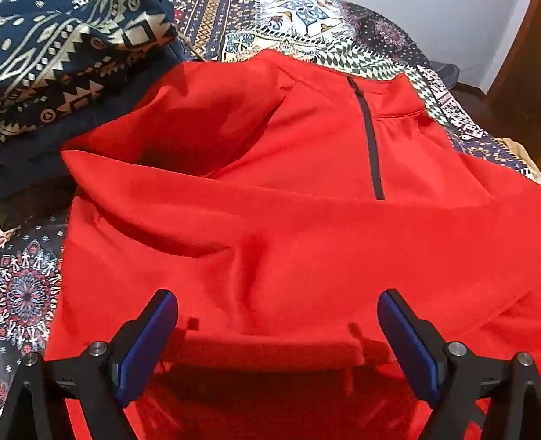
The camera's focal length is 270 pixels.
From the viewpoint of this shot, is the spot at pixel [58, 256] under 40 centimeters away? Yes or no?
yes
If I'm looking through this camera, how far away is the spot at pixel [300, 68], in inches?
around 10.7 inches
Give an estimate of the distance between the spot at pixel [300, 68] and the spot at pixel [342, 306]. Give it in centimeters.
around 25.1 centimeters
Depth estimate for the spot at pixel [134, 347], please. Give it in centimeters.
around 7.1 centimeters
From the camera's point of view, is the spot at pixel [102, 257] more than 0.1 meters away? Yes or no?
yes
